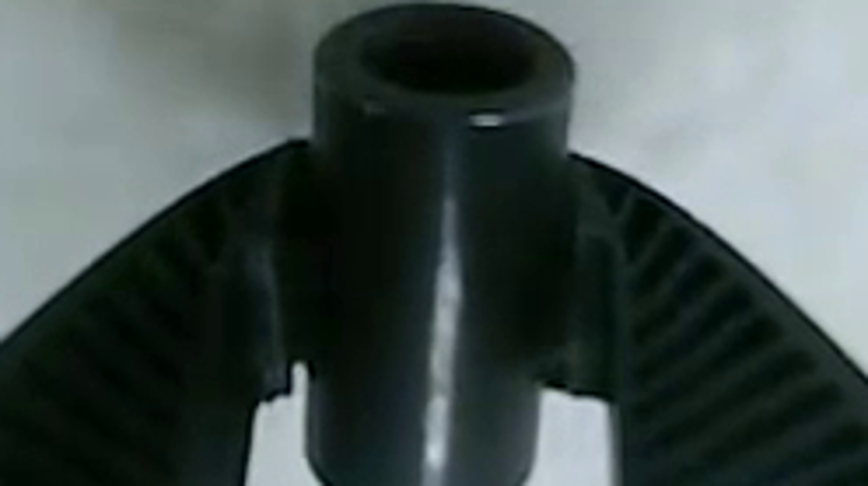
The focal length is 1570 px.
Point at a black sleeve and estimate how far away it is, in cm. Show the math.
Location: (439, 225)
Edges: (304, 258), (573, 272)
Apparent size = sqrt((573 - 304)^2 + (272 - 258)^2) = 269 px
Physical size: about 2.1 cm
Depth = focal length * physical size / apparent size = 1570 * 2.1 / 269 = 12.3 cm
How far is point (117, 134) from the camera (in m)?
0.137
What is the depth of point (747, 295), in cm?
10.7
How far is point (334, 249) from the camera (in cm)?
12.0
